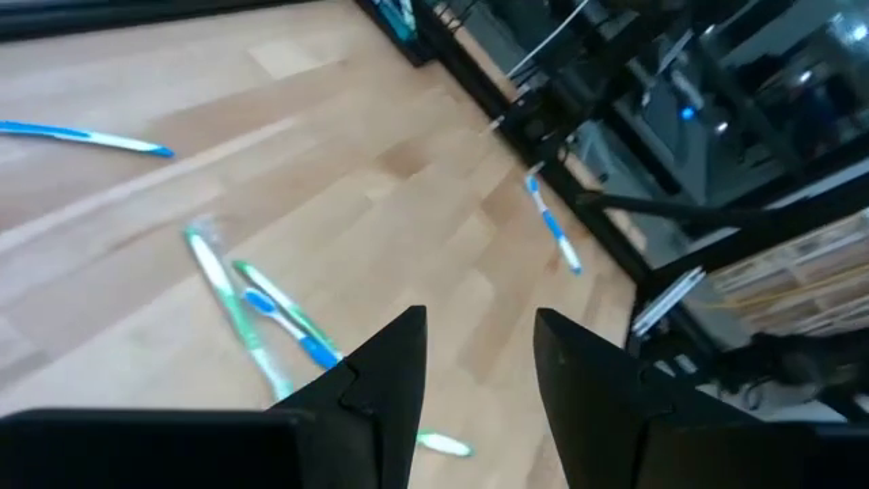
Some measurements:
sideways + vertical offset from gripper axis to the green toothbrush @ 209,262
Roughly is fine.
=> left: 206 mm and down: 83 mm
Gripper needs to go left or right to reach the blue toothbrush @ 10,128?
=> left
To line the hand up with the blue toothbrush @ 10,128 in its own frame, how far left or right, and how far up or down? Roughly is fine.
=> left: 330 mm and up: 29 mm
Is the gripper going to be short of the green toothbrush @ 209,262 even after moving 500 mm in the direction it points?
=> no
